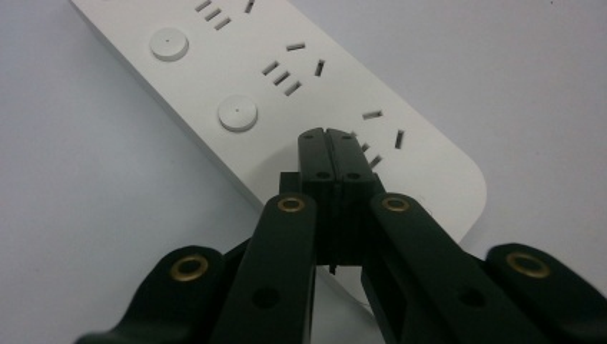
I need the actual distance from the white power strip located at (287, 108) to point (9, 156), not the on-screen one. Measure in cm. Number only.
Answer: 12.9
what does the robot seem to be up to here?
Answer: it seems to be reaching its gripper toward or over the thing lying on the surface, maybe to grab or handle it.
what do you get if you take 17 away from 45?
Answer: taking 17 away from 45 leaves 28.
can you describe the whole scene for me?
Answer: a black gripper with brass-coloured rings at its joints is closed in the lower middle of the view. beneath it, a white power strip with rounded corners lies diagonally on a plain, pale surface. nothing else stands out around it.
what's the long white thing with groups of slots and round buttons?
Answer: it's a power strip with several sockets.
